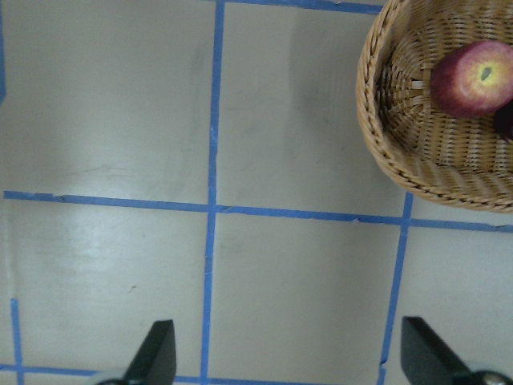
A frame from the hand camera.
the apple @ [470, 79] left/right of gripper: Right.
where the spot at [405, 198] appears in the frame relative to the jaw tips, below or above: Above.
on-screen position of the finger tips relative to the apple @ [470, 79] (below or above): Below.
